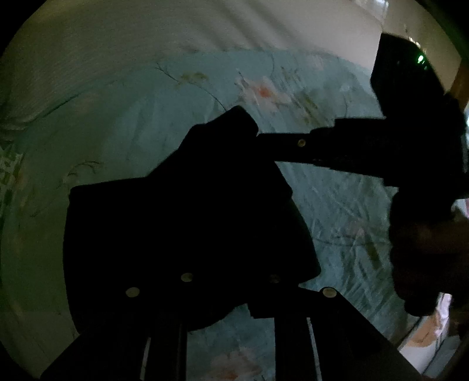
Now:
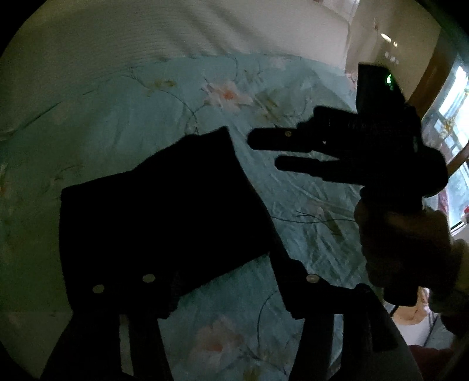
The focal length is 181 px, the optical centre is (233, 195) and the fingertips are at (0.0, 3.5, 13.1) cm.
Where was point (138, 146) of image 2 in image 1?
[162, 144]
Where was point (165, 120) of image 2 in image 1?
[193, 116]
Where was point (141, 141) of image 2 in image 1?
[166, 139]
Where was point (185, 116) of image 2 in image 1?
[216, 113]
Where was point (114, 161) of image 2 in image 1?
[135, 160]
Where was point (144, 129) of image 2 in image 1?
[170, 125]
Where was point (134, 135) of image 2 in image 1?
[159, 132]
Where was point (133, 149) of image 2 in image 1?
[157, 146]
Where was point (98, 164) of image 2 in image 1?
[118, 161]
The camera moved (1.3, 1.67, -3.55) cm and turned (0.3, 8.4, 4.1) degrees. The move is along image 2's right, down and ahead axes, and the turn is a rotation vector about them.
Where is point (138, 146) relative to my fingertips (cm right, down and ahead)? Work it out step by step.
Same point in image 1: (162, 144)
Lens distortion: too large to triangulate
Estimated depth ≈ 25.0 cm
Right of the camera ≈ -15.0 cm
Down from the camera ≈ -7.7 cm
Offset = (right, down, depth) − fingertips = (-15.0, -7.7, 25.0) − (0.0, 3.5, 13.1) = (-15.0, -11.2, 11.9) cm
Between the fingers? no
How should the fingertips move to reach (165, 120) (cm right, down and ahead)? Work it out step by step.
Same point in image 1: (193, 116)
Lens distortion: too large to triangulate
Estimated depth ≈ 28.6 cm
Right of the camera ≈ -12.2 cm
Down from the camera ≈ -13.4 cm
Offset = (right, down, depth) − fingertips = (-12.2, -13.4, 28.6) − (0.0, 3.5, 13.1) = (-12.2, -16.9, 15.5) cm
Between the fingers? no
